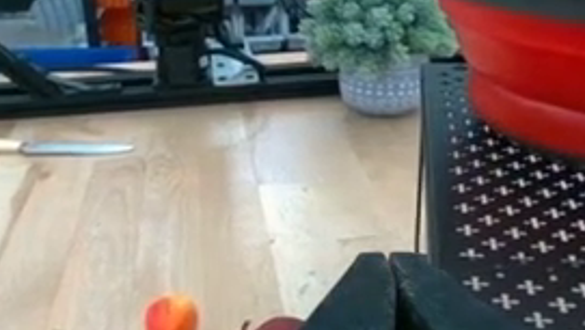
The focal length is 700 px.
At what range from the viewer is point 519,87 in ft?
0.865

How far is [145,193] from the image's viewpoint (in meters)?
0.577

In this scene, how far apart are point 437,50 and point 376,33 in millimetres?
67

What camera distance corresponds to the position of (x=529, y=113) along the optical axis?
0.876 ft

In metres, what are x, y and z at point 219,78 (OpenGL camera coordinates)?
(-0.080, 0.096, -0.778)

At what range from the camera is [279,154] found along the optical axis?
0.642 metres

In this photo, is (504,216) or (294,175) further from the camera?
(294,175)

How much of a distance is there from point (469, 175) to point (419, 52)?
41.1cm

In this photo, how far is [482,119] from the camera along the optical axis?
12.96 inches

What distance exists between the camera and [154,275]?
1.530ft

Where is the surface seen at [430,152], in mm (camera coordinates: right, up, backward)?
(60, 6, -300)

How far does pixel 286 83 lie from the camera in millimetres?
775

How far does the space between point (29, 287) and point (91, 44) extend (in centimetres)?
250.8

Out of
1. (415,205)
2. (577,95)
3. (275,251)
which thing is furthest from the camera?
(415,205)

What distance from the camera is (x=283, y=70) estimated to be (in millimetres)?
816

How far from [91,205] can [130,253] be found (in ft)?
0.282

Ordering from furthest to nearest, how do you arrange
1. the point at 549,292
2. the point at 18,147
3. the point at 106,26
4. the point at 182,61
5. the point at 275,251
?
1. the point at 106,26
2. the point at 182,61
3. the point at 18,147
4. the point at 275,251
5. the point at 549,292

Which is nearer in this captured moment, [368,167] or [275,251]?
[275,251]

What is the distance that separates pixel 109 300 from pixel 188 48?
37.5 cm

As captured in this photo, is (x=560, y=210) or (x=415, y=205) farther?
(x=415, y=205)

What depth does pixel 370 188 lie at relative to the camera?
0.572m

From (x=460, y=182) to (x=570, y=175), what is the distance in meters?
0.044

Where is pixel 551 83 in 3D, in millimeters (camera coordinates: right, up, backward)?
(94, 30, -248)
